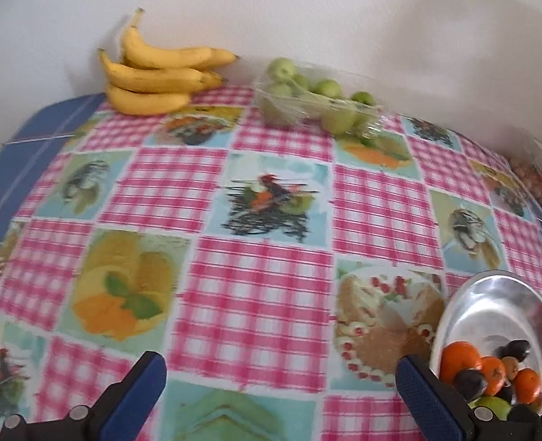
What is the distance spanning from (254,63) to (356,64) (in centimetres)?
16.9

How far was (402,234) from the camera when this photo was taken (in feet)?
0.89

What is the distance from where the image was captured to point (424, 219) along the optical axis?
0.29 metres

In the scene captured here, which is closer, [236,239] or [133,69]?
[236,239]

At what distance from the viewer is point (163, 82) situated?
361mm

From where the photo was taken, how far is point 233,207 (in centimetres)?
27.7

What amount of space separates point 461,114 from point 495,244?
0.917 ft

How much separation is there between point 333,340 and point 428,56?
18.37 inches

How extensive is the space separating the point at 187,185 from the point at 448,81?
18.22 inches

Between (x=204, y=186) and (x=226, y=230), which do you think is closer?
(x=226, y=230)

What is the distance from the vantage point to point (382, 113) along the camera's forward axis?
0.32 metres

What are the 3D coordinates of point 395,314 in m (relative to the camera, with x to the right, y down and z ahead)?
(0.110, 0.079, 0.214)

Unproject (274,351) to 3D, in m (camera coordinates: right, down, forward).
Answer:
(0.003, 0.099, 0.192)

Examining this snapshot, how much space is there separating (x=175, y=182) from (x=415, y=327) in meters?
0.29

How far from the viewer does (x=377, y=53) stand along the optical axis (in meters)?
0.38

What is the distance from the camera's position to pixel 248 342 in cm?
19.6

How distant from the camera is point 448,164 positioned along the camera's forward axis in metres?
0.36

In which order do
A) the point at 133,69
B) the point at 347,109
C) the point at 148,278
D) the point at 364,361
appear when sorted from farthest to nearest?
the point at 133,69 > the point at 347,109 > the point at 148,278 > the point at 364,361

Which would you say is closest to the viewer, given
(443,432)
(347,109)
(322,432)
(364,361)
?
(443,432)

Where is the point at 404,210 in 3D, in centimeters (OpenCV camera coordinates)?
(15.1, -1.7, 29.1)

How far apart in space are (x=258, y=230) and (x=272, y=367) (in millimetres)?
125

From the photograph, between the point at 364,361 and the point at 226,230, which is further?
the point at 226,230

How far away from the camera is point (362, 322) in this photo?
210 mm
